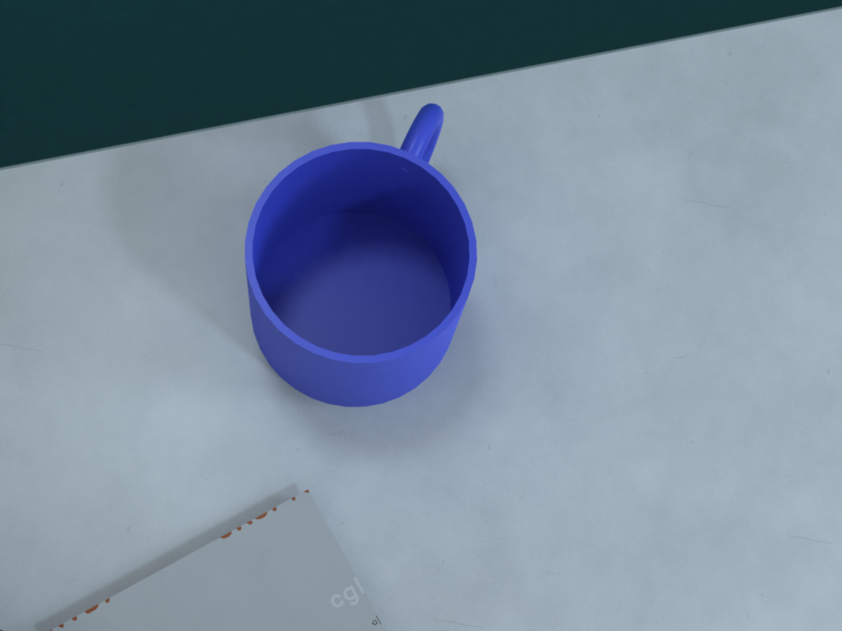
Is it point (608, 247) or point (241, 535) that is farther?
point (608, 247)

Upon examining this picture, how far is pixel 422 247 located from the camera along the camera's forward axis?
702 mm

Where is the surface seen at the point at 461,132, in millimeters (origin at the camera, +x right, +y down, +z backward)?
(19, -84, -723)

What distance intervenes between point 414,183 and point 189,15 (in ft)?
2.578

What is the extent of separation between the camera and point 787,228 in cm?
72.3

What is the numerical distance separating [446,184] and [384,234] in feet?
0.264

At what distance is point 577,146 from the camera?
0.725 metres

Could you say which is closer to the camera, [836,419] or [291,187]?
[291,187]

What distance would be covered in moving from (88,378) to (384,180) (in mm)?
155

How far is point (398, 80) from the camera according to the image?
5.361ft

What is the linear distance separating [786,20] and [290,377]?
29.6cm

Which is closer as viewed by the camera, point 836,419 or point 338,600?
point 338,600

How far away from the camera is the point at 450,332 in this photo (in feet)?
2.089

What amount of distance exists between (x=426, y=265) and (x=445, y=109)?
0.077 m

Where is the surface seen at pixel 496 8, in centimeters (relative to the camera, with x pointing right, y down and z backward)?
(7.3, -29.7, -152.0)

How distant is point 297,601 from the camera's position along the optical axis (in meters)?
0.652

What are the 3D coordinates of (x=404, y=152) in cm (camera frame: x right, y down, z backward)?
(-0.7, -6.5, -63.1)

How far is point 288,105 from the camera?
64.06 inches

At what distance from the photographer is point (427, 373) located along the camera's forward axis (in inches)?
26.73

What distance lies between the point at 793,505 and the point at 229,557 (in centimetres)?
24.6

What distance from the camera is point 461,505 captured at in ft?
2.221
